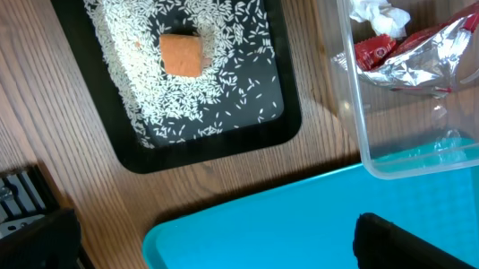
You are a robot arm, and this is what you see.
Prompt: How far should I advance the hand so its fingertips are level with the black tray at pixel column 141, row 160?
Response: 19.3 centimeters.

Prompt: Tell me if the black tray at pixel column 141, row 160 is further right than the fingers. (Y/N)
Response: N.

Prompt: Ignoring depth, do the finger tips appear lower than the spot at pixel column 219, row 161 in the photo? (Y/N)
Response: Y.

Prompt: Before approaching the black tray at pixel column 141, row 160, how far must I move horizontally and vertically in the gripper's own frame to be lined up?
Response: Left: 8.2 centimeters, down: 10.4 centimeters.

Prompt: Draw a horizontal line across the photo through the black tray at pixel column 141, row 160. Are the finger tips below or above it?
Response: Below.

